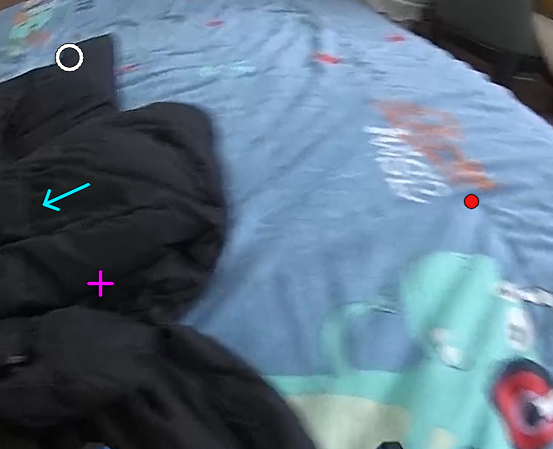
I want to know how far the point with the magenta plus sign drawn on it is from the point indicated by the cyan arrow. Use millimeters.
82

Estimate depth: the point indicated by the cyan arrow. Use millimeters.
295

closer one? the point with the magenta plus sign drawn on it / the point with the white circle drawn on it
point with the magenta plus sign drawn on it

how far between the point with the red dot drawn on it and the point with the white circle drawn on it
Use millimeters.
513

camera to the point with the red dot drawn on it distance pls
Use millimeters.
386

